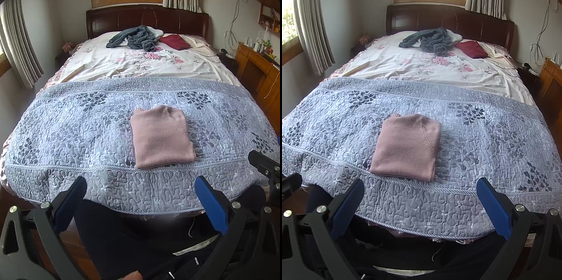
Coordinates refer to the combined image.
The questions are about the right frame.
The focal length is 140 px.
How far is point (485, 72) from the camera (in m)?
0.978
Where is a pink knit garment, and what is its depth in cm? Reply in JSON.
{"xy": [408, 148], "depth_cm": 48.3}
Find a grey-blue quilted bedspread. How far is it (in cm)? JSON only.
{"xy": [488, 143], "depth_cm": 53.7}
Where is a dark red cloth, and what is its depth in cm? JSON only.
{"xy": [471, 48], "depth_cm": 121.1}
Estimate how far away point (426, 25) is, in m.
1.456
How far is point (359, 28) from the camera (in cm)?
159.2
